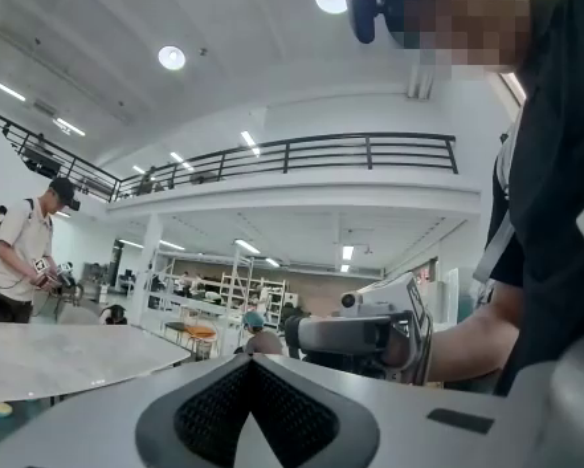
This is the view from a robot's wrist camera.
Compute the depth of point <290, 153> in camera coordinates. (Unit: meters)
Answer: 3.283 meters
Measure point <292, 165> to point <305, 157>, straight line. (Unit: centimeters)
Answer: 24.9 centimeters
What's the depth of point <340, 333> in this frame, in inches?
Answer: 7.6 inches
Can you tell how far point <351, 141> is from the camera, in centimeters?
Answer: 309.7 centimeters
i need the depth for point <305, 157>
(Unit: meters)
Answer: 3.198 meters
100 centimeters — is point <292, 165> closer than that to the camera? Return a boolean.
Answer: False
